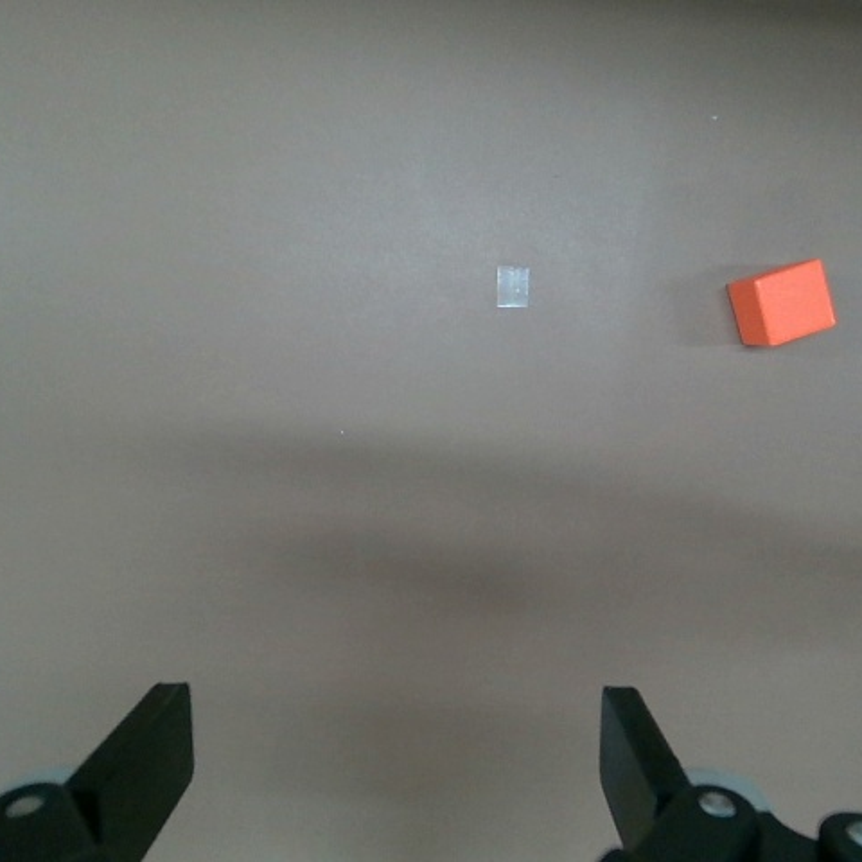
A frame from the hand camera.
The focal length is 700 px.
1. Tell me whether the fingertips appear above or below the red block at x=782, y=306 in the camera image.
below
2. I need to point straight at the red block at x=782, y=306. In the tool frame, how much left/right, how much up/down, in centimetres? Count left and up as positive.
(-24.5, 12.6)
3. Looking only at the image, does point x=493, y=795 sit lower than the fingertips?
yes
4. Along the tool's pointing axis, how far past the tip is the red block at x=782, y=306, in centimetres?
32.7
